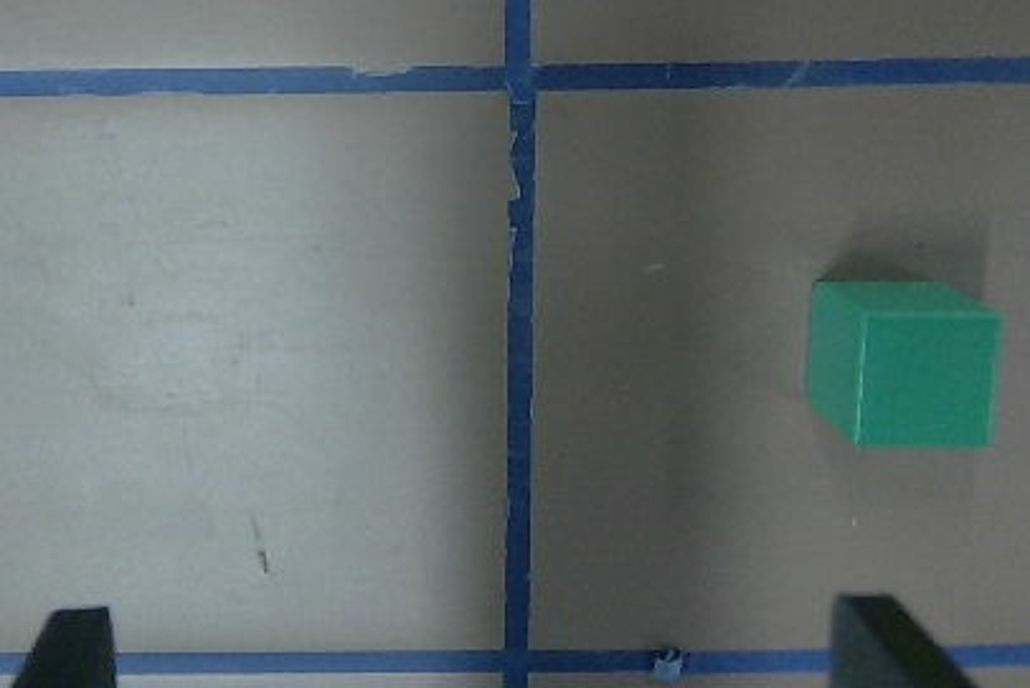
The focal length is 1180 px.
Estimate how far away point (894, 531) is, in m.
0.471
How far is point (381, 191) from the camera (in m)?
0.450
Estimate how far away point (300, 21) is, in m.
0.439
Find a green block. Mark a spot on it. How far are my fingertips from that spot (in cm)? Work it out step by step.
Where the fingertips would meet: pixel (463, 627), depth ≈ 16.0 cm
Green block: pixel (904, 351), depth ≈ 40.5 cm
Ahead = object depth - fingertip depth = 40.5 - 16.0 = 24.5 cm
Right of the fingertips ≈ 17.1 cm
Down from the fingertips ≈ -0.7 cm
Straight-line distance = √(ahead² + right² + down²) = √(24.5² + 17.1² + (-0.7)²) = 29.9 cm
